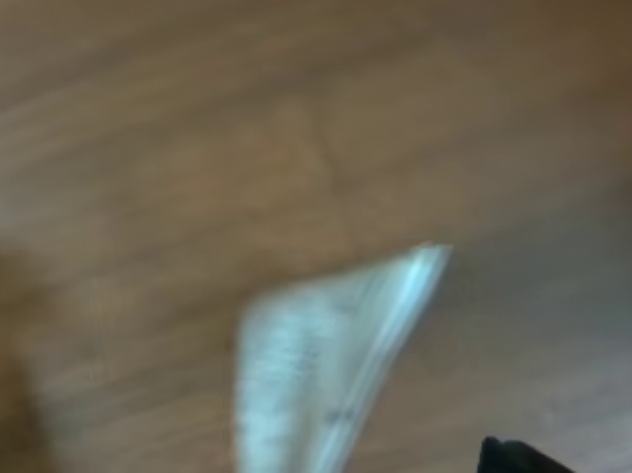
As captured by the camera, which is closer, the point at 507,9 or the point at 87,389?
the point at 87,389

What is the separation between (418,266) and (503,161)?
0.068 meters

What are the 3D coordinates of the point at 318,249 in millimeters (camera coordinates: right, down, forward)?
(0, 7, 341)

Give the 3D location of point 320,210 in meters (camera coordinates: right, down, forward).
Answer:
(0.001, -0.013, 0.342)

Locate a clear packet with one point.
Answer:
(324, 399)

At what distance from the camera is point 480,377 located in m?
0.346

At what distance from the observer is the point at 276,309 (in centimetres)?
33.8

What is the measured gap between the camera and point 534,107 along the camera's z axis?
0.354m

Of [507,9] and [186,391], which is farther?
[507,9]

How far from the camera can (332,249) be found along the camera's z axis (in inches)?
13.47

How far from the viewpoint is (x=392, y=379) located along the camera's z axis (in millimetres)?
342

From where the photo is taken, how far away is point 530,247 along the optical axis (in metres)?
0.350

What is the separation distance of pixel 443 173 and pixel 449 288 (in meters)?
0.058

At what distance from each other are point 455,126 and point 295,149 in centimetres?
8.2

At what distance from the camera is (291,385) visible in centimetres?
33.7

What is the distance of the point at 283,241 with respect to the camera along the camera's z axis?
340mm

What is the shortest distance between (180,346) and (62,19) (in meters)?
0.183
